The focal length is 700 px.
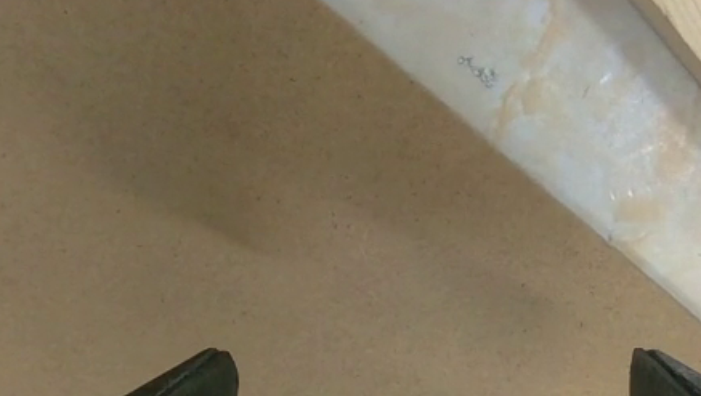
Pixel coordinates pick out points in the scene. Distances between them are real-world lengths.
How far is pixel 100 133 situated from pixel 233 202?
0.116 feet

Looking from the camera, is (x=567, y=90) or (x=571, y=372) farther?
(x=571, y=372)

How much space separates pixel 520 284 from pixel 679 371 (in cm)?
6.4

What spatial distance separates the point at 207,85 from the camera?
17.1 centimetres

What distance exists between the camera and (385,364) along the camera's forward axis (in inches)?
7.52

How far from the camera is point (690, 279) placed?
0.564 feet

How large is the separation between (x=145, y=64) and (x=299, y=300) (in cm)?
6.9

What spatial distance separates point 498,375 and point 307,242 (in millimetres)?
65

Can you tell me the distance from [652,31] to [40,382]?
189 mm

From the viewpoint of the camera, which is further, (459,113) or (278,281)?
(278,281)

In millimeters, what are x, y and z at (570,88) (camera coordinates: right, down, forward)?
(51, -25, 161)

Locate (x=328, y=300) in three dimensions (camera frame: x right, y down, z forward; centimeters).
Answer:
(-0.6, 2.8, 18.6)

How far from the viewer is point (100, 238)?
188mm

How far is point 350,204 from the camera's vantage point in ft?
0.580

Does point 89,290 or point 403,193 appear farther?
point 89,290

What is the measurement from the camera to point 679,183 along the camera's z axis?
6.47 inches

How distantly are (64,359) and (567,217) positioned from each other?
0.145 metres

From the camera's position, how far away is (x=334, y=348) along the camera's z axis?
0.628ft

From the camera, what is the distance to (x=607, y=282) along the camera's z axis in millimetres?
174

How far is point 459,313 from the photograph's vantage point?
7.20 inches

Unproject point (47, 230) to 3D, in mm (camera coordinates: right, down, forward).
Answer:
(-78, 9, 190)
